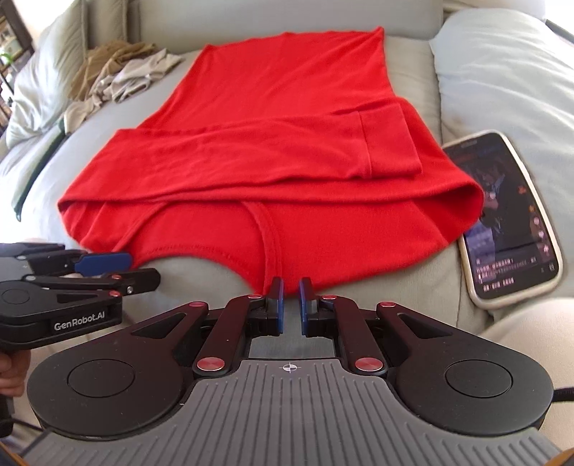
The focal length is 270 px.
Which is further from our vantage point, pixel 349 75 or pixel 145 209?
pixel 349 75

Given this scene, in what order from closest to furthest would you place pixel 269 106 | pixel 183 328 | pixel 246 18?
pixel 183 328 → pixel 269 106 → pixel 246 18

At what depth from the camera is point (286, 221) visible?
0.19m

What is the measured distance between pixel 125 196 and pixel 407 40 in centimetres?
54.2

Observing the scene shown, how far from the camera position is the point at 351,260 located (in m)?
0.17

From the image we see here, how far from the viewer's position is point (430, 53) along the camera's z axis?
36.2 centimetres

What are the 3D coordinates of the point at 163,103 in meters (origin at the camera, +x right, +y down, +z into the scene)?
(-0.230, -0.221, 0.395)

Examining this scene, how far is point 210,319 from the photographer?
84mm

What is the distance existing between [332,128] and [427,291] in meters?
0.17

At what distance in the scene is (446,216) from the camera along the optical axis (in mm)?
178

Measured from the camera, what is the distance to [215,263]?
188mm

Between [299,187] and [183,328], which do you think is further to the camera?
[299,187]

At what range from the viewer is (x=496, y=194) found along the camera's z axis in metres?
0.17

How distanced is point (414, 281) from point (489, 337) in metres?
0.07

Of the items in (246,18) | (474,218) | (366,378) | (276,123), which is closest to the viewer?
(366,378)

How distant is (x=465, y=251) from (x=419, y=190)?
61mm

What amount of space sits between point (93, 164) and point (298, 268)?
1.006ft

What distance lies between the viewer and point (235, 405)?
0.146 ft

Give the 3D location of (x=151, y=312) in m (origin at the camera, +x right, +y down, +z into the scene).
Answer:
(-0.114, 0.067, 0.185)

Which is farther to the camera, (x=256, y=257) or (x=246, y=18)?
(x=246, y=18)

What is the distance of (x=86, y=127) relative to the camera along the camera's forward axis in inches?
17.73

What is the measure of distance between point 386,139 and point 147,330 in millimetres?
223

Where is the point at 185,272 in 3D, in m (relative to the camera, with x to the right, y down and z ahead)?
(-0.083, 0.033, 0.191)
